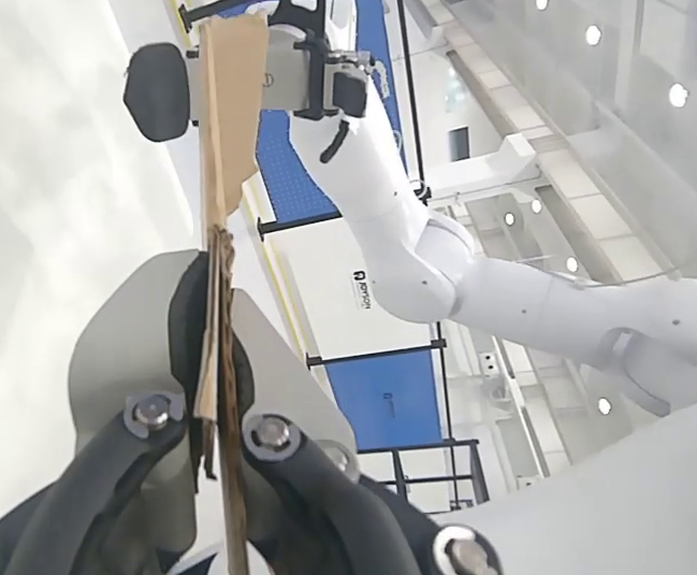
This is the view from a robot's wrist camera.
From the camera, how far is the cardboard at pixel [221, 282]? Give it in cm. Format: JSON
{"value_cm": 12.0}
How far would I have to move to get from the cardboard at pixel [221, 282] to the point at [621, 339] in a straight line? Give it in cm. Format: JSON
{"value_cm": 57.1}
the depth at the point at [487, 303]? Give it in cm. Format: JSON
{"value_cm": 61.3}
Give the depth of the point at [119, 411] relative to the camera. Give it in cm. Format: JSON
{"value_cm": 9.1}
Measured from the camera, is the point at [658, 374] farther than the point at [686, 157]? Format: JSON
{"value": false}
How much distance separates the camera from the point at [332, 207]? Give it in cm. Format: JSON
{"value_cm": 366.3}
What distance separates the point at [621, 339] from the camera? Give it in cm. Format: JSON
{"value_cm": 59.9}
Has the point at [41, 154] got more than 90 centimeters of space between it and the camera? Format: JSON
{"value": false}
